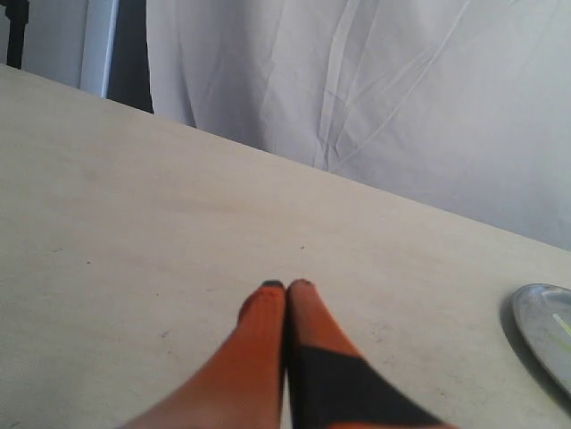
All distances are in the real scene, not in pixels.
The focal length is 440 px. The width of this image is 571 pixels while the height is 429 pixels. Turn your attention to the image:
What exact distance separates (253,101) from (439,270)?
38.6 cm

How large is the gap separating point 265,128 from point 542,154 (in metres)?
0.456

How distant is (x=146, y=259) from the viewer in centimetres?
36.8

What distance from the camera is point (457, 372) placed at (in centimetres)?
39.1

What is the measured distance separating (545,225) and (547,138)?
167 mm

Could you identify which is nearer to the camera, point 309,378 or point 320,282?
point 309,378

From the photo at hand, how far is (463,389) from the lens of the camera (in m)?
0.374

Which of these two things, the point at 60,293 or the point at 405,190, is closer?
the point at 60,293

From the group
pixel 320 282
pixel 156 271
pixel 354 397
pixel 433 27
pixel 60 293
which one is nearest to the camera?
pixel 354 397

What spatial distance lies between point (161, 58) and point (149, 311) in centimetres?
49.8

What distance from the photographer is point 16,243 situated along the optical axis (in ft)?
1.109

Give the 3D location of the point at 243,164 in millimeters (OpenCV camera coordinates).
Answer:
(-54, -39, 575)

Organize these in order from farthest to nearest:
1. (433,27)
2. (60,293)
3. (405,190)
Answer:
(405,190) > (433,27) > (60,293)

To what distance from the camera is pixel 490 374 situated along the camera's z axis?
0.402 metres

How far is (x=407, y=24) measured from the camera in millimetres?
651

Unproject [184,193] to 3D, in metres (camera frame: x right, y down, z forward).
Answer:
(-0.106, -0.001, 0.467)

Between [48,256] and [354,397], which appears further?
[48,256]

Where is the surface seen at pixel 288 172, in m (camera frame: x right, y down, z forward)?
(0.006, -0.030, 0.601)

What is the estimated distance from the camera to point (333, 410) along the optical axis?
63mm

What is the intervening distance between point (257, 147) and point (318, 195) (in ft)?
0.725

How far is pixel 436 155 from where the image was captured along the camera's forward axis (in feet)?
2.441

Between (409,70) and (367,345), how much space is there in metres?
0.457

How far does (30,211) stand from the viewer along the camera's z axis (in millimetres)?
373
